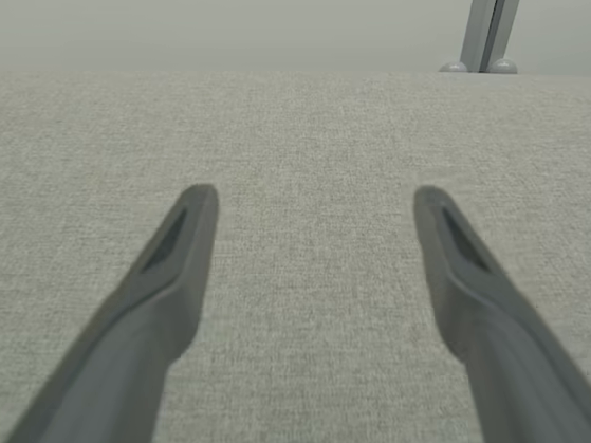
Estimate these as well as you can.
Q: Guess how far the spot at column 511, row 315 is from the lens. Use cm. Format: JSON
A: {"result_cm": 7.7}
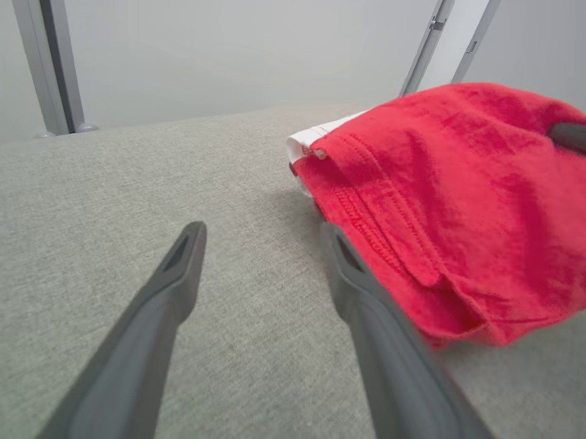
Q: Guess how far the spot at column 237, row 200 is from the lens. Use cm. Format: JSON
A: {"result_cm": 20.2}
